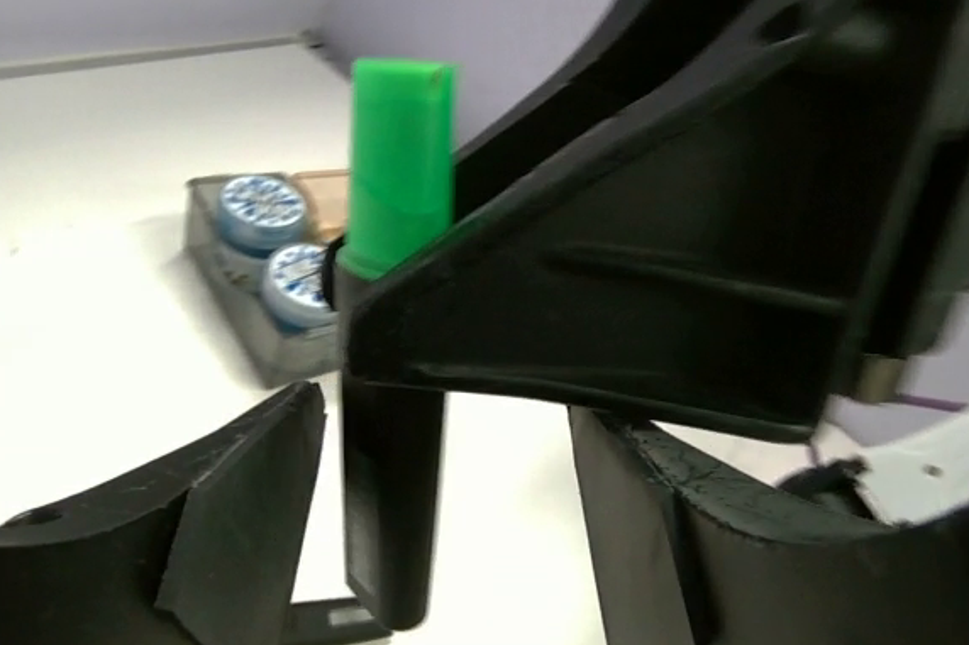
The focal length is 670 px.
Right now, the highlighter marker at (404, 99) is 0.072 m from the gripper tips.
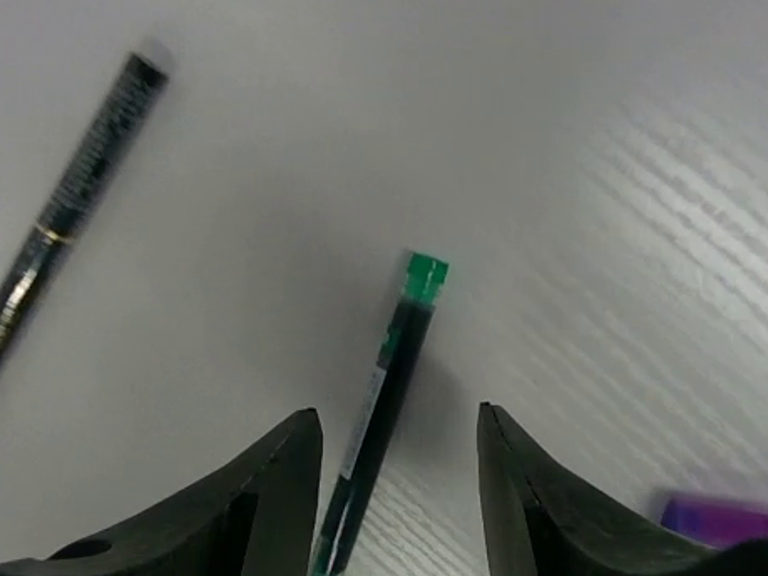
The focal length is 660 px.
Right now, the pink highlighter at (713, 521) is 0.082 m from the gripper tips.
